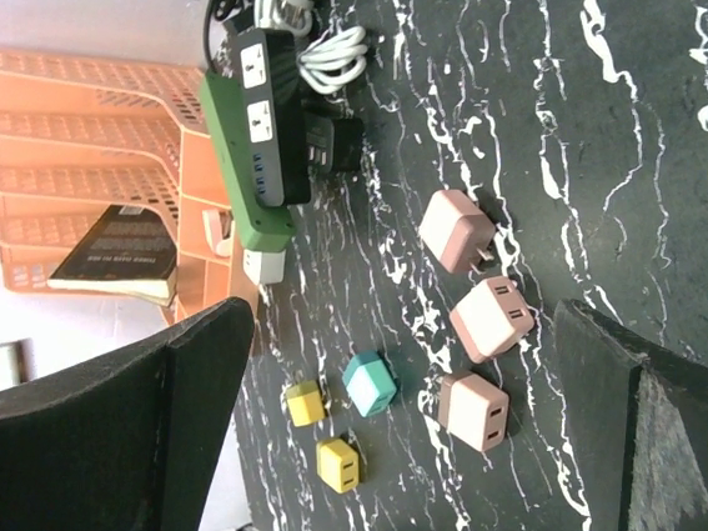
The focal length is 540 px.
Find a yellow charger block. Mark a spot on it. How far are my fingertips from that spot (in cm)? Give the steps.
Where the fingertips would meet: at (399, 309), depth ≈ 14.9 cm
Yellow charger block: at (336, 457), depth ≈ 54.8 cm
Ahead = object depth - fingertip depth = 54.8 - 14.9 = 39.9 cm
Right of the fingertips ≈ -8.5 cm
Down from the fingertips ≈ 19.8 cm
Total distance = √(ahead² + right² + down²) = √(39.9² + (-8.5)² + 19.8²) = 45.3 cm
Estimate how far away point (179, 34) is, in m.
0.75
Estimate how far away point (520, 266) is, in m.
0.35
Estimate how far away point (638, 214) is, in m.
0.28
